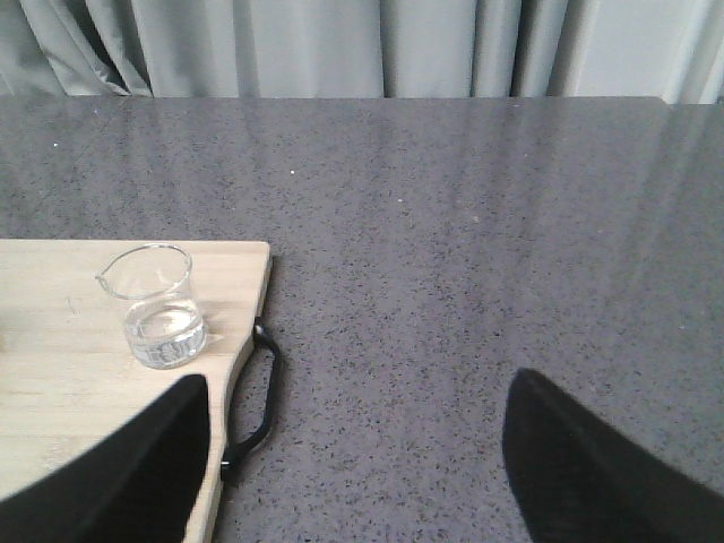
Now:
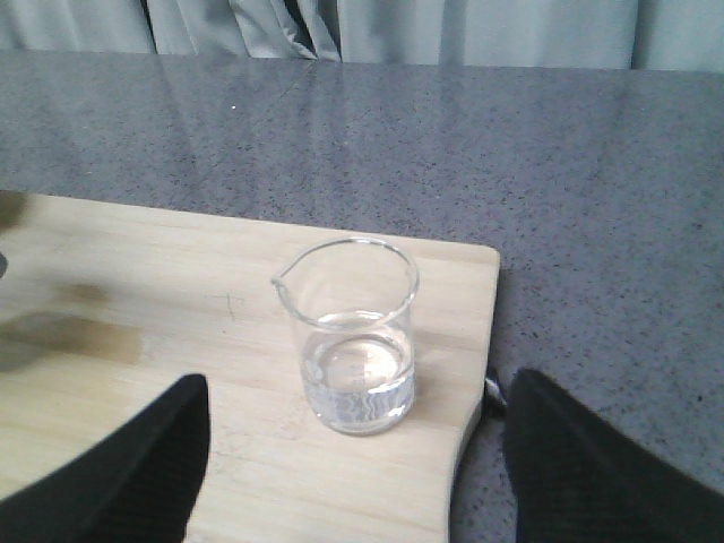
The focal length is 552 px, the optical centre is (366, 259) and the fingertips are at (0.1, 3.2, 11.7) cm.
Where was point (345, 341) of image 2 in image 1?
[155, 313]
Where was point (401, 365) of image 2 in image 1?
[192, 321]
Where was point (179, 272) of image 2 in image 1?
[26, 285]
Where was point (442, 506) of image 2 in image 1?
[222, 395]
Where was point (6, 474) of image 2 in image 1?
out of view
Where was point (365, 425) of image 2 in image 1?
[173, 362]
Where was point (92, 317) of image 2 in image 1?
out of view
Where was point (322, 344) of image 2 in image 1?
[140, 318]
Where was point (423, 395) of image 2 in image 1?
[213, 340]
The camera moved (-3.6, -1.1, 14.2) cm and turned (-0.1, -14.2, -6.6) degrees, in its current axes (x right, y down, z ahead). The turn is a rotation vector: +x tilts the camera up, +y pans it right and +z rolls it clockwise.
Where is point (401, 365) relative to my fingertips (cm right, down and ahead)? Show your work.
In image 1: (192, 321)
Lens distortion: small
Without the rotation = (192, 321) rotated by (0.1, 14.2, 6.6) degrees = (328, 305)
Parallax in x = 328 - 401 = -73 px
Pixels from centre = 328 - 366 = -38 px
Depth = (focal length · move right - pixels from centre · move ahead) / parallax = (552 · (-3.6) - (-38) · 14.2) / (-73) = (-1987.2 - (-539.6)) / (-73) = -1447.6 / (-73) = 19.8 cm
Right of the camera = (x - centre x) · depth / focal length = (401 - 366) · 19.8 / 552 = 1.3 cm
Down from the camera = (y - centre y) · depth / focal length = (365 - 259) · 19.8 / 552 = 3.8 cm
Offset = (right, down, depth) - fingertips = (1.3, 3.8, 19.8) - (0.1, 3.2, 11.7) = (1.2, 0.6, 8.1) cm
Between the fingers? no
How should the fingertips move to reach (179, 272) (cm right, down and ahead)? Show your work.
In image 1: (26, 285)
Lens distortion: small
Without the rotation = (26, 285) rotated by (0.1, 14.2, 6.6) degrees = (192, 254)
Parallax in y = 254 - 272 = -18 px
Pixels from centre = 254 - 259 = -5 px
Depth = (focal length · move down - pixels from centre · move ahead) / parallax = (552 · (-1.1) - (-5) · 14.2) / (-18) = (-607.2 - (-71)) / (-18) = -536.2 / (-18) = 29.8 cm
Right of the camera = (x - centre x) · depth / focal length = (179 - 366) · 29.8 / 552 = -10.1 cm
Down from the camera = (y - centre y) · depth / focal length = (272 - 259) · 29.8 / 552 = 0.7 cm
Offset = (right, down, depth) - fingertips = (-10.1, 0.7, 29.8) - (0.1, 3.2, 11.7) = (-10.2, -2.5, 18.1) cm
Between the fingers? no
